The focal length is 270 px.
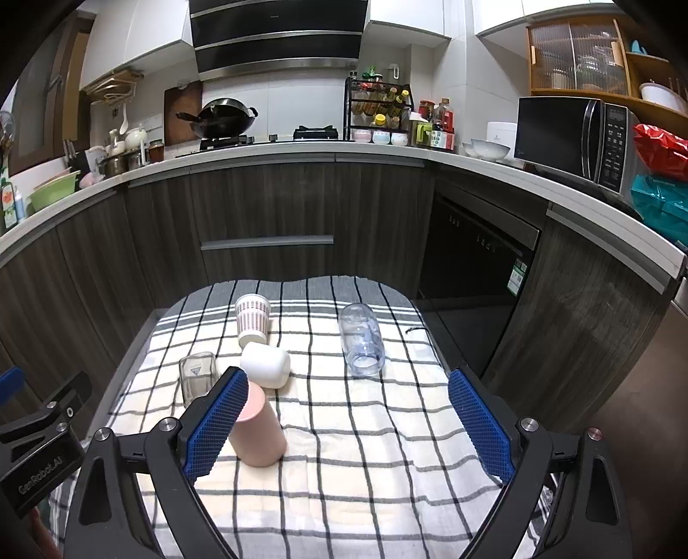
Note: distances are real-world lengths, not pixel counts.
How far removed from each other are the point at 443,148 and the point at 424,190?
21.2 cm

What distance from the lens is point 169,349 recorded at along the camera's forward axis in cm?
43.6

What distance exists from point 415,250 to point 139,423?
3.783 ft

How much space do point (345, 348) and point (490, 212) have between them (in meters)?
0.55

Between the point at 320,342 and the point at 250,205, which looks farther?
the point at 250,205

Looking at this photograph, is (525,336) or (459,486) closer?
(459,486)

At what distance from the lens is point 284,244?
3.543 feet

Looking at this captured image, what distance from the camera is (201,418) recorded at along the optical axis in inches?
2.77

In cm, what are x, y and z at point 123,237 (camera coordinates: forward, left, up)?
(86.0, 101.9, 26.3)

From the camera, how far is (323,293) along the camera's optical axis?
2.058 ft

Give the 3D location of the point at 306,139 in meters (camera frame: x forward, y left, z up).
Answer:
(0.962, 0.171, 0.650)

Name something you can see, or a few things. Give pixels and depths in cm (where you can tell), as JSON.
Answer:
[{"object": "clear glass", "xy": [360, 340]}, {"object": "square glass", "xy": [197, 378]}, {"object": "spice rack", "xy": [378, 108], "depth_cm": 113.9}, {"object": "patterned paper cup", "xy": [252, 317], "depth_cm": 45.4}, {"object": "white cup", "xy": [265, 365], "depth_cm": 36.3}, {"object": "low table", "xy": [168, 351], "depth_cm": 43.2}]

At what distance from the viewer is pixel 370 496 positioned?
25.2 cm

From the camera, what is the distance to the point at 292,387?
0.40m

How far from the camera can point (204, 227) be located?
0.99m

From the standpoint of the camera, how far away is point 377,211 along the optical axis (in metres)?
1.05

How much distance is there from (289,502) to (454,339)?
81.3cm

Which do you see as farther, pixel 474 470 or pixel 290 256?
pixel 290 256
